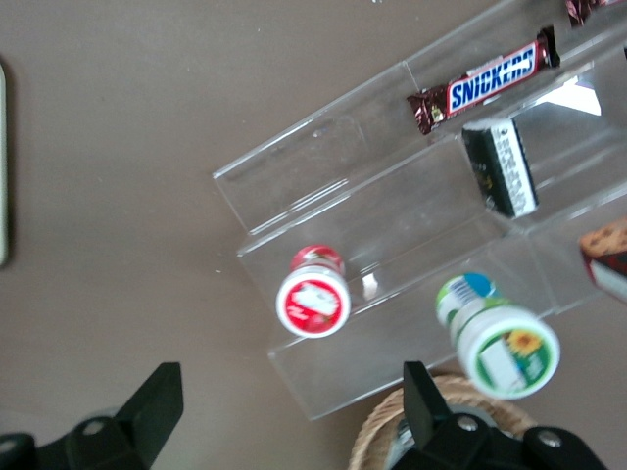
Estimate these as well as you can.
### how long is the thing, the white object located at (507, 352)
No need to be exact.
84 millimeters.

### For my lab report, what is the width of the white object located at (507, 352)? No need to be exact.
53 millimeters.

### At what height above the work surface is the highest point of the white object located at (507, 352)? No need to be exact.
233 millimeters.

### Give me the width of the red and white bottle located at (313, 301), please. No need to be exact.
52 millimeters.

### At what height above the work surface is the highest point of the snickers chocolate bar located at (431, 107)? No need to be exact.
50 millimeters.

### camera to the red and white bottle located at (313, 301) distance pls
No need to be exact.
287 millimeters.

